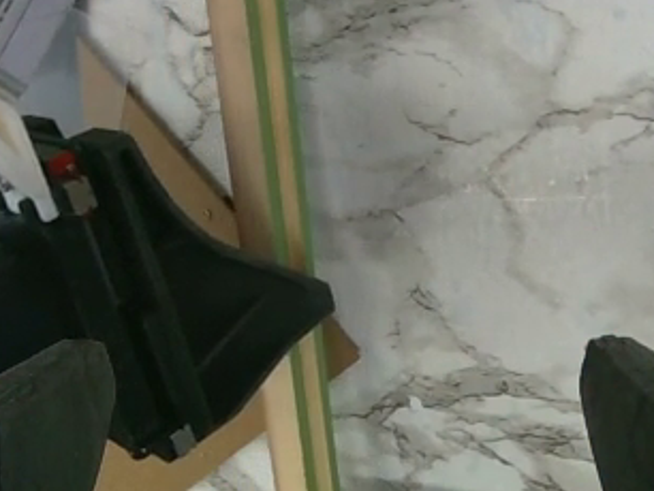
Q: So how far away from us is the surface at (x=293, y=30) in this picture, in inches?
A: 12.8 in.
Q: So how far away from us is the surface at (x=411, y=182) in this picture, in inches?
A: 12.8 in.
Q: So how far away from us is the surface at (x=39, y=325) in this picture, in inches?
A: 9.2 in.
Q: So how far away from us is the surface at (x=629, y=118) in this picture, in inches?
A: 11.1 in.
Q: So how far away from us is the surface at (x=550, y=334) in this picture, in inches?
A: 12.7 in.
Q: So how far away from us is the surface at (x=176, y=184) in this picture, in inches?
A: 14.6 in.
